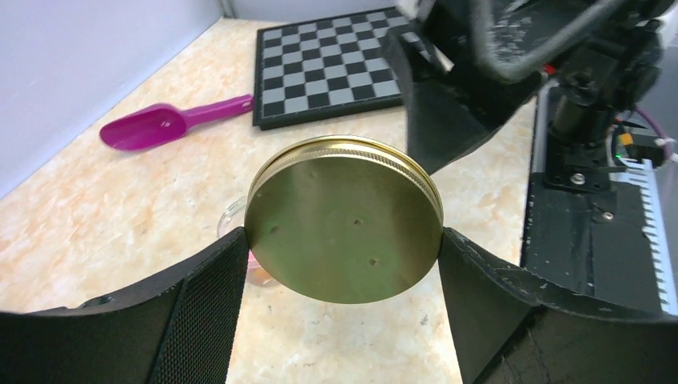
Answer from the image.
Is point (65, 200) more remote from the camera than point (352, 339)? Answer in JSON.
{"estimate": true}
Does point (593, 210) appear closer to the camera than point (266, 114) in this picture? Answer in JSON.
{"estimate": true}
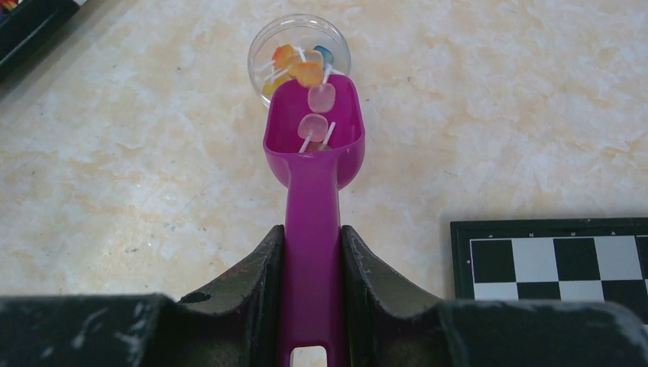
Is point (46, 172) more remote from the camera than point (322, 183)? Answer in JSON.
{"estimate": true}
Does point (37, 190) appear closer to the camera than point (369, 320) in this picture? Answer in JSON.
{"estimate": false}
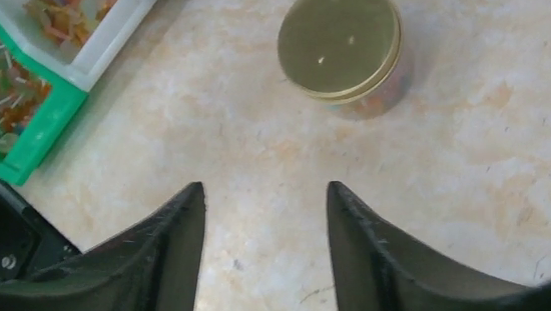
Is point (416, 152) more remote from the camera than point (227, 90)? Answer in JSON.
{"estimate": false}
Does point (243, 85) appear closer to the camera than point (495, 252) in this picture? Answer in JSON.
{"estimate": false}
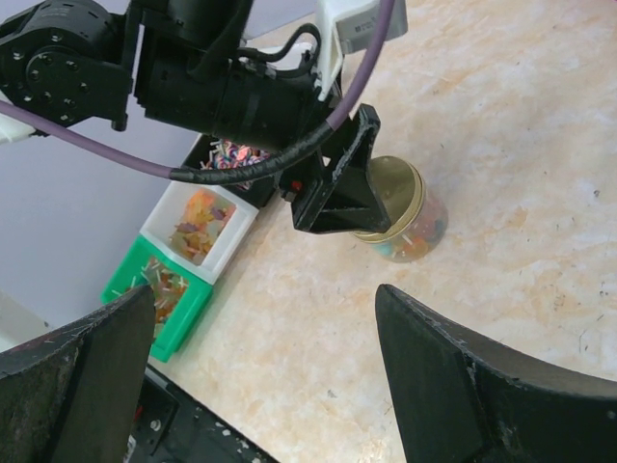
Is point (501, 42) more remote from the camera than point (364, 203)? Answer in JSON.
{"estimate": true}
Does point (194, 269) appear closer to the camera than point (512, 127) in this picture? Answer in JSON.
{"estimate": false}
